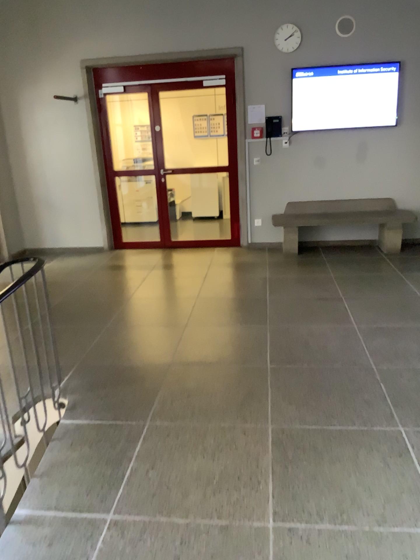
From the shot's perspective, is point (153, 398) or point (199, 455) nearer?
point (199, 455)

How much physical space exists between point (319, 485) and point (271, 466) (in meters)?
0.25

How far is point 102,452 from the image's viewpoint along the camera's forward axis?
241 cm

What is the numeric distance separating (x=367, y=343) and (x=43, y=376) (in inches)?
88.3

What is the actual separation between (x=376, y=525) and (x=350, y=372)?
4.10ft

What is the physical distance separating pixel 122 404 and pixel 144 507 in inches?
33.6

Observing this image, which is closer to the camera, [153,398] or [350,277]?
[153,398]

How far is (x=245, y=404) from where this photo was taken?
9.10 feet

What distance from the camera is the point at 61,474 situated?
2.27 metres

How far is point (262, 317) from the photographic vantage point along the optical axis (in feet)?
13.3

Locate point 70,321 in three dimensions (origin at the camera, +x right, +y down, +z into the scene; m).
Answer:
(-1.23, 0.42, 4.14)

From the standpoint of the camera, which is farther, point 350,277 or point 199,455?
point 350,277

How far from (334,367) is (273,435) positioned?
851mm

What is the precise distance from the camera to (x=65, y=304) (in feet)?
15.1

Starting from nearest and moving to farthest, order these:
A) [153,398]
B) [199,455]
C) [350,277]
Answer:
1. [199,455]
2. [153,398]
3. [350,277]

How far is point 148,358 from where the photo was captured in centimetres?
341

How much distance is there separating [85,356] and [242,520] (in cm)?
190

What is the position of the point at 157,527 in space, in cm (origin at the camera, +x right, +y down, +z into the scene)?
(-21, 105, 195)

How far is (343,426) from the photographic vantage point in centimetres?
252

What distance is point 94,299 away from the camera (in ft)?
15.3

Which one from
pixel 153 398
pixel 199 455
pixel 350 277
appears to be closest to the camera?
pixel 199 455

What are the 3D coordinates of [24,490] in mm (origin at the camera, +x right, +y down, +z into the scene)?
(-862, 1008, 2186)

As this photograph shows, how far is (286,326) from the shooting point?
384cm
